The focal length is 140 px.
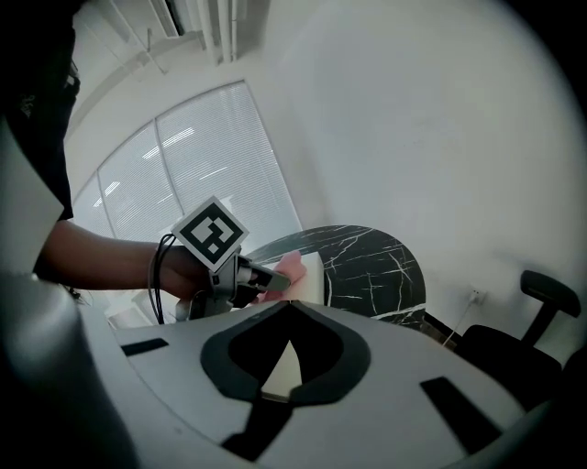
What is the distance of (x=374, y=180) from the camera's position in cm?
66.6

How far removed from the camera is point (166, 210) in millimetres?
1131

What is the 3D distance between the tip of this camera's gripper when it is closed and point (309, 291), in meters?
0.153

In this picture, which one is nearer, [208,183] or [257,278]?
[257,278]

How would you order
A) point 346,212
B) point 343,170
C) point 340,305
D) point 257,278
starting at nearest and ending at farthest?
1. point 257,278
2. point 340,305
3. point 343,170
4. point 346,212

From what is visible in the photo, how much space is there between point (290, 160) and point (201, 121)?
104.7cm

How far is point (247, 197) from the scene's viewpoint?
1317 millimetres

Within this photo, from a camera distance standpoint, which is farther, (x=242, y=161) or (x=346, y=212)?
(x=242, y=161)

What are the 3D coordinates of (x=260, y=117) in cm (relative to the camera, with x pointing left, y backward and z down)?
(31.7, -116.0, -116.6)

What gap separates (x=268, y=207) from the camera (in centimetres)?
138.1

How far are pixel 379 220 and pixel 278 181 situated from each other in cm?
99.6

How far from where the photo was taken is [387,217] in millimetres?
676

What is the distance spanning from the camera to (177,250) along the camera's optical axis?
5.59 inches

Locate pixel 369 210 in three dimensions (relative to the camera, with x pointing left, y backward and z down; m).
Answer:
(-0.485, -0.803, -0.138)

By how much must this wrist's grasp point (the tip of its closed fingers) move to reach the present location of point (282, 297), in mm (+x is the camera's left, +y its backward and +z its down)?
(12, -134, 67)

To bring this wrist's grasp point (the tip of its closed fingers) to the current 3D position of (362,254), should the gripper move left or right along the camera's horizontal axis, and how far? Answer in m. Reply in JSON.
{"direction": "right", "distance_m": 0.217}

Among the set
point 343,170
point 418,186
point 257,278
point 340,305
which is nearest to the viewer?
point 257,278

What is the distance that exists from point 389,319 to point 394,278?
4.15 inches

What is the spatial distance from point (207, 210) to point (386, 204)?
793 mm

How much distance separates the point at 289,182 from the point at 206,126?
1.057 meters

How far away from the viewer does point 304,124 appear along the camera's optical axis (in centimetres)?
106.8

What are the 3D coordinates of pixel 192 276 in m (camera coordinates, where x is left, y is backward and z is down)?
(0.123, -0.146, 0.055)

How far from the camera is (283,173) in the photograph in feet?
4.334

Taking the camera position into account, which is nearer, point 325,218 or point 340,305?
point 340,305

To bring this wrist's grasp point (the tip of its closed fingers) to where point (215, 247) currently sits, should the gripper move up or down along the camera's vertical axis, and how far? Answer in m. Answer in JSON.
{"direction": "up", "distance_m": 0.036}

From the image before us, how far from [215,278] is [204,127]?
1.666m

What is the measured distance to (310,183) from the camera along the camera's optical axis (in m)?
1.365
